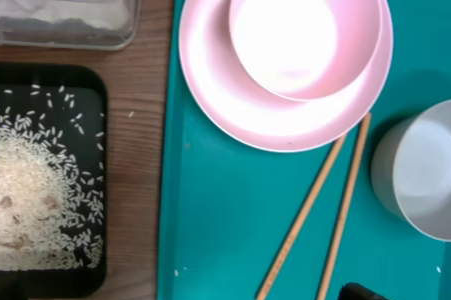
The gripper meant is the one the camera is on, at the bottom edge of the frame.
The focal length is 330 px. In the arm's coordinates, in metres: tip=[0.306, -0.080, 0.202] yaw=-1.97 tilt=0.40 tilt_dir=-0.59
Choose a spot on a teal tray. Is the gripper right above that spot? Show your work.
Teal tray: pixel (236, 186)
Where the gripper would land: (164, 203)
Error right in the picture ≈ 0.068 m
Error up in the picture ≈ 0.014 m
Picture right, in the arm's axes = (cos(yaw), sin(yaw)) = (cos(-1.97), sin(-1.97)) = (-0.389, -0.921)
Picture up, in the arm's axes = (-sin(yaw), cos(yaw)) = (0.921, -0.389)
Move = error right * picture right + error up * picture up = 0.068 * (-0.389, -0.921) + 0.014 * (0.921, -0.389) = (-0.014, -0.068) m
Target = tip + move = (0.306, -0.080) + (-0.014, -0.068) = (0.292, -0.148) m
Distance to move = sqrt((-0.014)^2 + (-0.068)^2) = 0.069 m
Lined up (within 0.02 m)? 0.069 >= 0.02, so no
